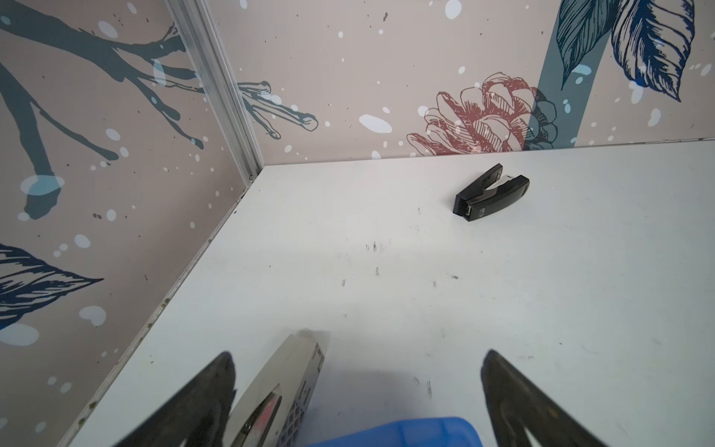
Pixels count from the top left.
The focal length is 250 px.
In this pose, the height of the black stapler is 28 mm.
